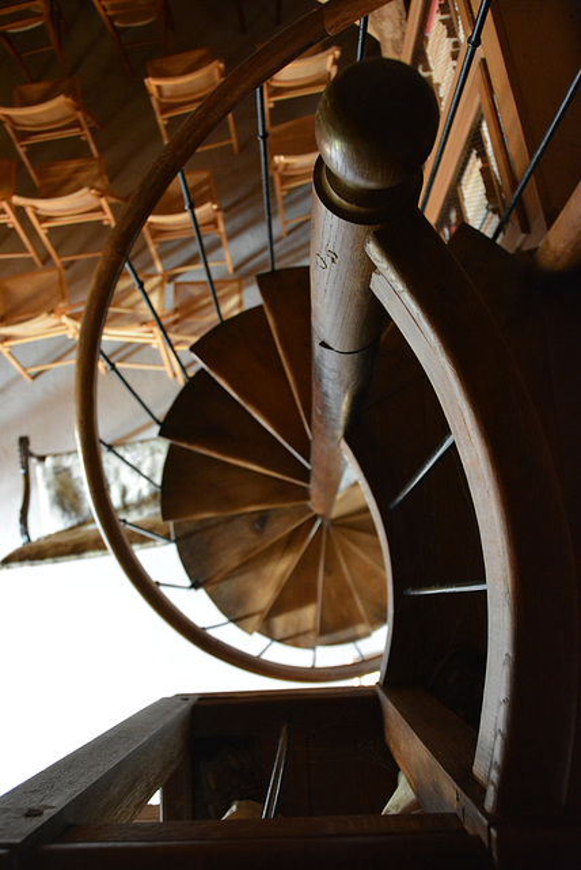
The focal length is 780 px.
Could you estimate how far the spiral staircase @ (266, 485) is from the camera?
Answer: Depth: 3.10 m.
Tell me which of the wooden step @ (291, 328) and the metal baluster rod @ (265, 171) sits nearer to the lens.
Answer: The metal baluster rod.
